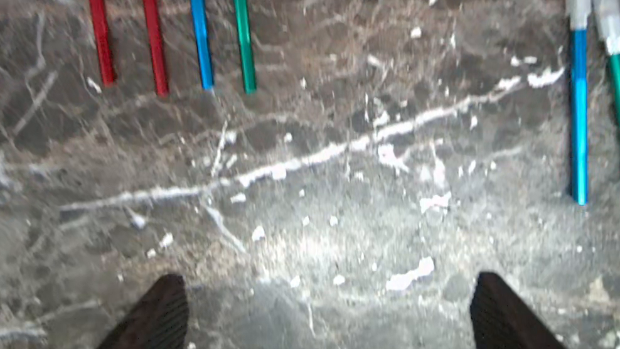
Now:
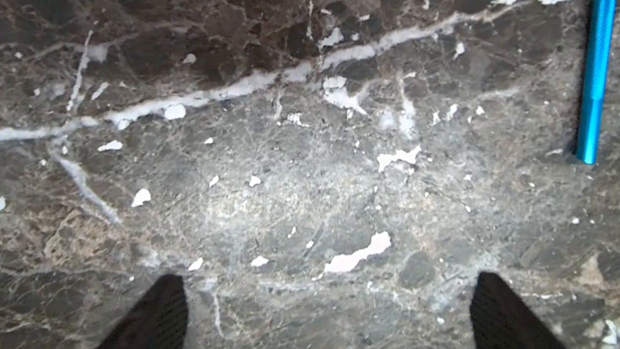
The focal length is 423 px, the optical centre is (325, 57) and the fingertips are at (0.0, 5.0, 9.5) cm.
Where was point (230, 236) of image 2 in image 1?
[318, 260]
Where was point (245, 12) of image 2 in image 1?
[323, 105]
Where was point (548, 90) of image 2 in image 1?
[544, 148]
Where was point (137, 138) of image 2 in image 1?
[255, 192]
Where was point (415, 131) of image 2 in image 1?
[446, 182]
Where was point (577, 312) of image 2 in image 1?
[590, 325]
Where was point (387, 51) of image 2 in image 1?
[421, 126]
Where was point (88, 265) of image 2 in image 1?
[223, 281]
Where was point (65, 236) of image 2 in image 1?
[209, 260]
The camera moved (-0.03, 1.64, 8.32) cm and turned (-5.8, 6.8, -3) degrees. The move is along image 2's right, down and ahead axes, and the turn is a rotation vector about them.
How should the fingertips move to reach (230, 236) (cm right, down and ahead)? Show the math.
Match in image 1: (318, 260)
Lens distortion: small
Without the rotation = (318, 260) rotated by (5.8, -6.8, 3) degrees = (260, 209)
Shift in x = 260 - 230 = 30 px
Pixels from centre = 260 - 325 = -65 px
Depth = (focal length * move right - pixels from centre * move ahead) / shift = (423 * (-0.03) - (-65) * 8.32) / 30 = (-12.69 - (-540.8)) / 30 = 528.11 / 30 = 17.6 cm
Right of the camera ≈ -4.0 cm
Down from the camera ≈ 7.0 cm
From the fingertips = (right, down, depth) - fingertips = (-4.0, 7.0, 17.6) - (0.0, 5.0, 9.5) = (-4.0, 2.0, 8.1) cm
If I closed now, would that point be between the fingertips? no
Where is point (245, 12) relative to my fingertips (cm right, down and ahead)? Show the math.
Match in image 1: (323, 105)
Lens distortion: small, but non-square pixels can throw off triangulation
Depth by eye ≈ 16.5 cm
Right of the camera ≈ -3.1 cm
Down from the camera ≈ -1.6 cm
From the fingertips = (right, down, depth) - fingertips = (-3.1, -1.6, 16.5) - (0.0, 5.0, 9.5) = (-3.1, -6.6, 7.0) cm
If I closed now, would that point be between the fingertips? no
